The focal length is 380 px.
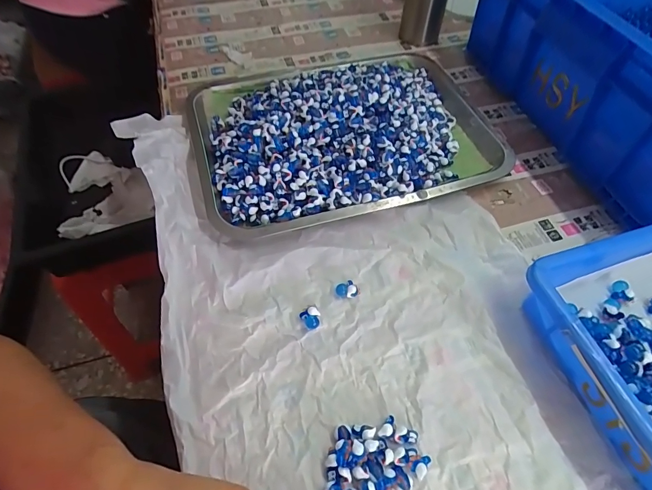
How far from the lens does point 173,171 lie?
0.396 metres

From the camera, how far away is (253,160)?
41.6 cm

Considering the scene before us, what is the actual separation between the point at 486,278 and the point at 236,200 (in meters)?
0.262

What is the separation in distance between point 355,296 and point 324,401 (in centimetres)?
9.6

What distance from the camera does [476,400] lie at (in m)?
0.307

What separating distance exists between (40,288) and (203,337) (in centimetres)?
45.6

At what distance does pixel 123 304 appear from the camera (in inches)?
44.27

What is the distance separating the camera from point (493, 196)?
0.430 m

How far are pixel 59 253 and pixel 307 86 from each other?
0.473 meters

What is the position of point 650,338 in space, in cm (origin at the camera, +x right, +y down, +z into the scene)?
(26.9, 7.7, 31.8)

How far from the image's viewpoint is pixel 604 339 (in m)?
0.318

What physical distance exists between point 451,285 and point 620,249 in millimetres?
146

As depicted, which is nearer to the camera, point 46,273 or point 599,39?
point 599,39

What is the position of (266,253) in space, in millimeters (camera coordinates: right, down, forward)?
(-59, 8, 378)

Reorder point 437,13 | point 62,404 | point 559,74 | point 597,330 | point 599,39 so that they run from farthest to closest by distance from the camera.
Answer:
point 437,13 → point 559,74 → point 599,39 → point 597,330 → point 62,404

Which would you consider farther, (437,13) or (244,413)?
(437,13)

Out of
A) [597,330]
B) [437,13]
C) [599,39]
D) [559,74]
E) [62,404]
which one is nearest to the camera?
[62,404]

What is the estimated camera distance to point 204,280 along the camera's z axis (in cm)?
35.9

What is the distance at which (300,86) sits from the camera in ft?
1.521

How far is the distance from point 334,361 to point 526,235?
0.242 m

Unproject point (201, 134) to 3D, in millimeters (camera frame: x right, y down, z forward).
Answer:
(-154, -137, 474)

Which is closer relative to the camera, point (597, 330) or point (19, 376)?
point (19, 376)

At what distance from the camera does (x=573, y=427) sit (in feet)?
0.965
